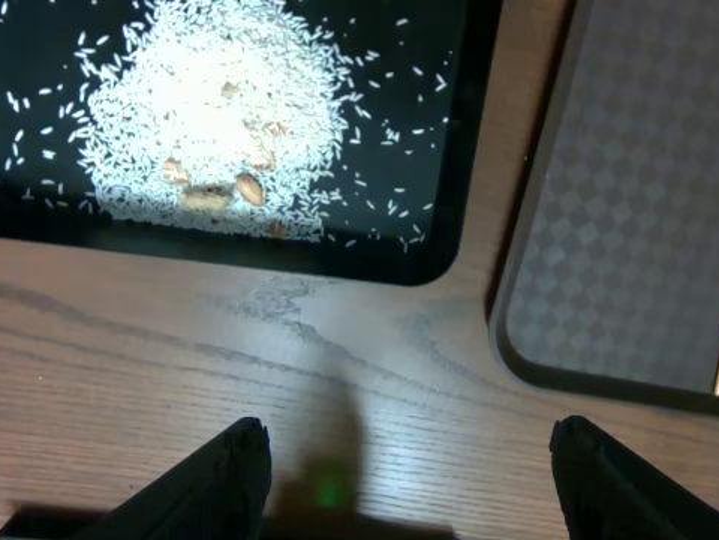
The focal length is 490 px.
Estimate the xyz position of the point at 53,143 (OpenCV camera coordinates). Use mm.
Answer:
(-167, -69, 283)

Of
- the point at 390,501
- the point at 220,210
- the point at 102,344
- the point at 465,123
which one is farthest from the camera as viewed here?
the point at 390,501

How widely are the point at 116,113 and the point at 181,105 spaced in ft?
0.12

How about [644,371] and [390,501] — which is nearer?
[644,371]

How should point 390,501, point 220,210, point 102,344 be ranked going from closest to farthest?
point 220,210, point 102,344, point 390,501

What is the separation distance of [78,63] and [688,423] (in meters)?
0.45

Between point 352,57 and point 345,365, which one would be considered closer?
point 352,57

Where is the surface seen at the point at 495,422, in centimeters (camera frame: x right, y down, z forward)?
(9.5, 10.7, 33.2)

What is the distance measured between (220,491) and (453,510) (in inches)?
12.54

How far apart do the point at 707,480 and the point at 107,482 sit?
0.44 metres

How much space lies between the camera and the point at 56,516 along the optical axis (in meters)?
0.35

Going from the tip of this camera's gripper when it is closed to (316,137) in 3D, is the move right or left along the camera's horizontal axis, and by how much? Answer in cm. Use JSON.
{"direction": "left", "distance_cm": 3.2}

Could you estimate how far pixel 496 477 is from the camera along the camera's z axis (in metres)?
0.34

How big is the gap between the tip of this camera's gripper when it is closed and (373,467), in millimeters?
267

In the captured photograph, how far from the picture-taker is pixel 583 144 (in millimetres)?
283

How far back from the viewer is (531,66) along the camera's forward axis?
0.901ft

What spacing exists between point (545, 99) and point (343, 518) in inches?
12.33

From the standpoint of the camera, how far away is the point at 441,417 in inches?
13.05

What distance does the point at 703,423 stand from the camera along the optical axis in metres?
0.33

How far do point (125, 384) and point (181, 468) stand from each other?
281 mm

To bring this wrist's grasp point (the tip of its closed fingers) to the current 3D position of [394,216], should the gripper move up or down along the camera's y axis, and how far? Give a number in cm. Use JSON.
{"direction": "up", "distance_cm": 6.6}

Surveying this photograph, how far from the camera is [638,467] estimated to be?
0.07 metres

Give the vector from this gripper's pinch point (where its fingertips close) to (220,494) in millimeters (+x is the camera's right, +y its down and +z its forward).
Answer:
(-31, 2, -14)

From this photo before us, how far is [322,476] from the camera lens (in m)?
0.34

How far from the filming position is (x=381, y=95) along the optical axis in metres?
0.28

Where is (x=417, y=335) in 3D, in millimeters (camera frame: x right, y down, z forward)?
(38, 43, 316)

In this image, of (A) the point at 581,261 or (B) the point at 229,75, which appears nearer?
(B) the point at 229,75
